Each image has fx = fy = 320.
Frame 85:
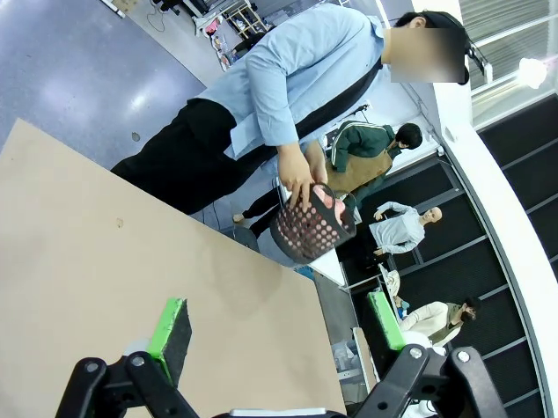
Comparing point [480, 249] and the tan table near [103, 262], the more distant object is point [480, 249].
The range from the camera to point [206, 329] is 0.62 m.
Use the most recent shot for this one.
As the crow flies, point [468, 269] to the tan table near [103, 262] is 4.99 m.
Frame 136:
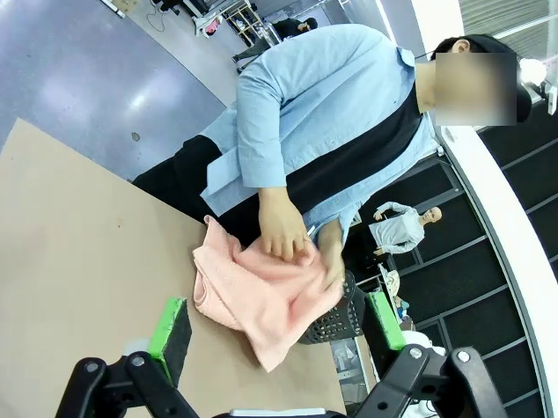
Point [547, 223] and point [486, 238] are 1.08 m apart.
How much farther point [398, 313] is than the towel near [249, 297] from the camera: 3.46 m.
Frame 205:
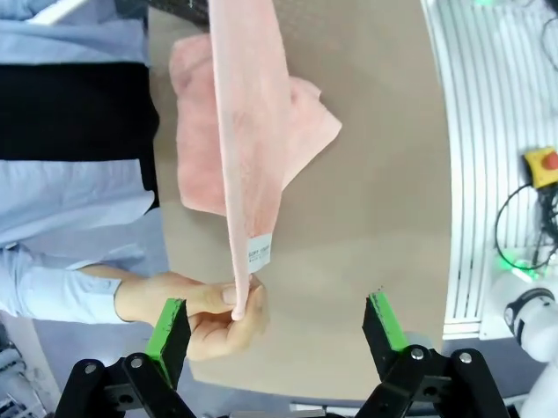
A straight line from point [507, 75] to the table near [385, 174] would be 0.42 m long.
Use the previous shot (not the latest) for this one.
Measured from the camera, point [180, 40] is 3.17 m away.
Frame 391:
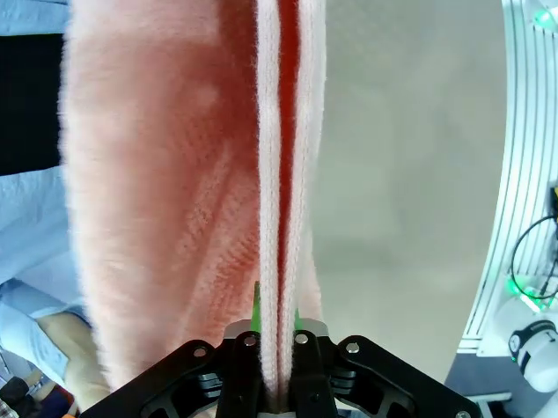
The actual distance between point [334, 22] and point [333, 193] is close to 0.28 m.
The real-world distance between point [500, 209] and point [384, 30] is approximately 0.45 m.
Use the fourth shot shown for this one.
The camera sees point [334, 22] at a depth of 0.44 m.
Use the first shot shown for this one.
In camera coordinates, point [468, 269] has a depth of 4.23 m.
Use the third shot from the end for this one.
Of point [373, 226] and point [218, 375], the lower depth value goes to point [218, 375].
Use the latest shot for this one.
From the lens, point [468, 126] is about 0.44 m away.
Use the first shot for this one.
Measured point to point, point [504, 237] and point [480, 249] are 0.44 m apart.
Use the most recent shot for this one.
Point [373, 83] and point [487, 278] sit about 0.52 m from each other.
